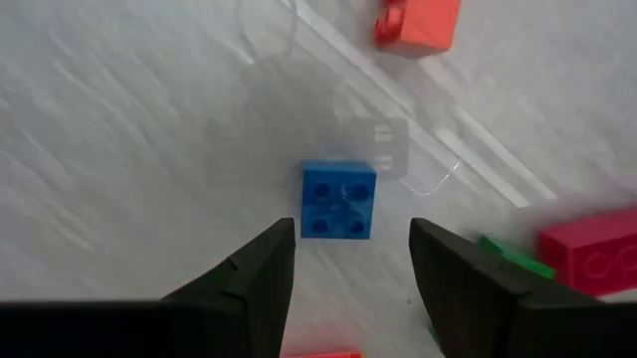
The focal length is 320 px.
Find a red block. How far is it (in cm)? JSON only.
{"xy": [597, 261], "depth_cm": 15.5}
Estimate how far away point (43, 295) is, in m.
0.171
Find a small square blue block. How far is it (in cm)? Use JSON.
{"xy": [338, 200], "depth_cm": 14.6}
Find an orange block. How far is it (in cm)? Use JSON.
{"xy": [419, 22], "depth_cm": 11.9}
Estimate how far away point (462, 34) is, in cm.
14.8
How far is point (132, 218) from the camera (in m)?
0.163
